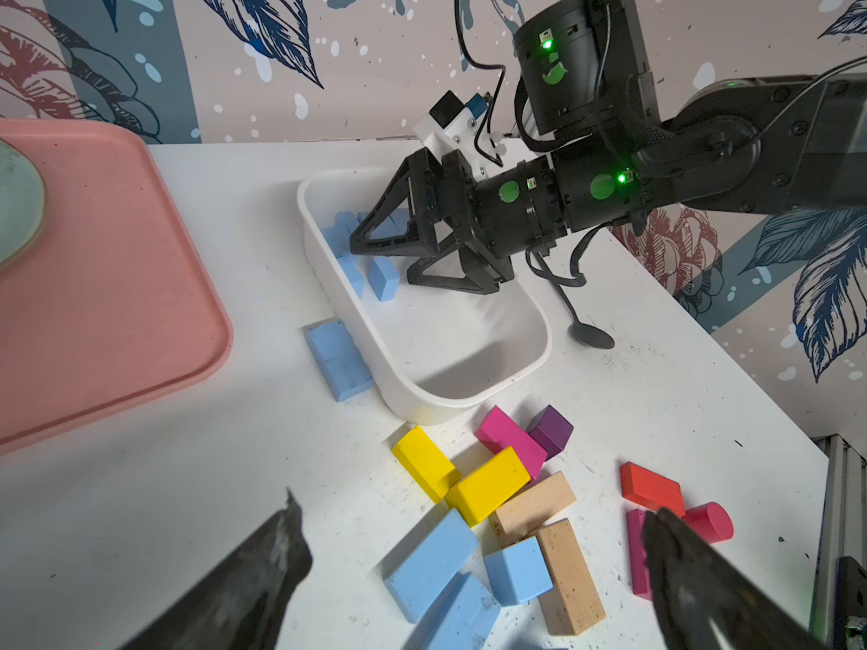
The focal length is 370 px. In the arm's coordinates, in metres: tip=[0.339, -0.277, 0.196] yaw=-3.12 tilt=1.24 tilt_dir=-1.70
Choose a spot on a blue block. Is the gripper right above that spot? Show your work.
Blue block: pixel (420, 578)
Spot straight below the gripper: (351, 609)
Gap right in the picture ≈ 0.036 m
Gap up in the picture ≈ 0.014 m
Picture right, in the arm's axes = (cos(yaw), sin(yaw)) = (cos(-3.12), sin(-3.12)) = (-1.000, -0.022)
Picture up, in the arm's axes = (-sin(yaw), cos(yaw)) = (0.022, -1.000)
Move = gap right × picture right + gap up × picture up = 0.036 × (-1.000, -0.022) + 0.014 × (0.022, -1.000) = (-0.036, -0.015) m
Goal = tip + move = (0.339, -0.277) + (-0.036, -0.015) = (0.303, -0.292) m
Distance to move = √((-0.036)² + (-0.015)²) = 0.039 m
Lined up (within 0.02 m)? 0.039 ≥ 0.02, so no
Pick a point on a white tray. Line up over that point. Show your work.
White tray: pixel (448, 346)
Spot straight below the gripper: (351, 609)
Gap right in the picture ≈ 0.050 m
Gap up in the picture ≈ 0.196 m
Picture right, in the arm's axes = (cos(yaw), sin(yaw)) = (cos(-3.12), sin(-3.12)) = (-1.000, -0.022)
Picture up, in the arm's axes = (-sin(yaw), cos(yaw)) = (0.022, -1.000)
Move = gap right × picture right + gap up × picture up = 0.050 × (-1.000, -0.022) + 0.196 × (0.022, -1.000) = (-0.046, -0.197) m
Goal = tip + move = (0.339, -0.277) + (-0.046, -0.197) = (0.293, -0.474) m
Distance to move = √((-0.046)² + (-0.197)²) = 0.202 m
Lined up before moving (within 0.02 m)? 0.202 ≥ 0.02, so no
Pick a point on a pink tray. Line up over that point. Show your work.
Pink tray: pixel (95, 328)
Spot straight below the gripper: (351, 609)
Gap right in the picture ≈ -0.201 m
Gap up in the picture ≈ 0.134 m
Picture right, in the arm's axes = (cos(yaw), sin(yaw)) = (cos(-3.12), sin(-3.12)) = (-1.000, -0.022)
Picture up, in the arm's axes = (-sin(yaw), cos(yaw)) = (0.022, -1.000)
Move = gap right × picture right + gap up × picture up = -0.201 × (-1.000, -0.022) + 0.134 × (0.022, -1.000) = (0.204, -0.130) m
Goal = tip + move = (0.339, -0.277) + (0.204, -0.130) = (0.543, -0.407) m
Distance to move = √(0.204² + (-0.130)²) = 0.242 m
Lined up before moving (within 0.02 m)? 0.242 ≥ 0.02, so no
